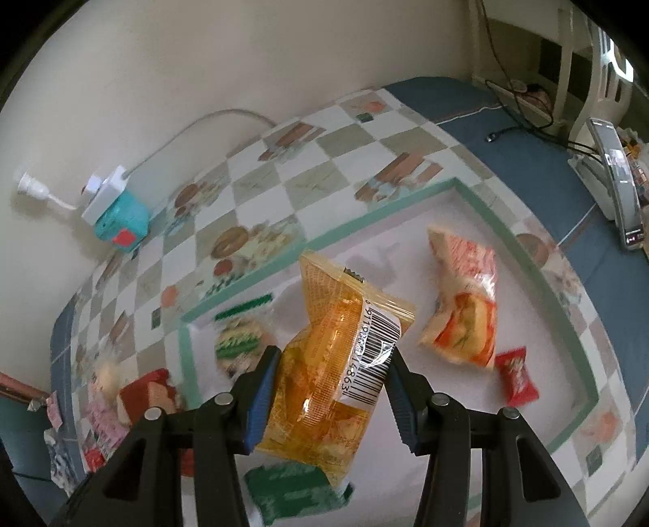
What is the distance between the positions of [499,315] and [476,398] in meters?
0.065

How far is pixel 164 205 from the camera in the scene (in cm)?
35.8

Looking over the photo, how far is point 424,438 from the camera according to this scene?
0.064 meters

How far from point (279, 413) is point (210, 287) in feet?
0.628

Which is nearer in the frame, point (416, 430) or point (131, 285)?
point (416, 430)

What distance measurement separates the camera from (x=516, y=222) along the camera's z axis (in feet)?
0.607

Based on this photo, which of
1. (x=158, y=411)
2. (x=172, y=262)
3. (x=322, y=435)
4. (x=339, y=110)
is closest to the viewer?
(x=158, y=411)

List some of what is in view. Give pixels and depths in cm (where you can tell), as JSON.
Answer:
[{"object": "phone stand", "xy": [600, 184]}, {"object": "orange-and-white packet", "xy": [463, 312], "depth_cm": 13.4}, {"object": "small red candy", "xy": [517, 375], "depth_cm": 12.6}]

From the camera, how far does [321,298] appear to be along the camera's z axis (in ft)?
0.389

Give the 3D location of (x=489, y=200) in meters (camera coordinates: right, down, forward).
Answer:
(0.161, -0.086, 0.202)

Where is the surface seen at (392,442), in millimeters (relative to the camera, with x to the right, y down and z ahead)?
(45, 109, 146)

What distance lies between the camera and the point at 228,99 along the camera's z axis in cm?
28.4

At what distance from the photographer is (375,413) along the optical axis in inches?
6.25

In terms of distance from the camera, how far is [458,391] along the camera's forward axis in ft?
0.485

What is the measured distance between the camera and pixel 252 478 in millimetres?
136

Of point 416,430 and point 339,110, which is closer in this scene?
point 416,430

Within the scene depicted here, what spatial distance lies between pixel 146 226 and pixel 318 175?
31.6 centimetres

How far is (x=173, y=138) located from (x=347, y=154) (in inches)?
11.07
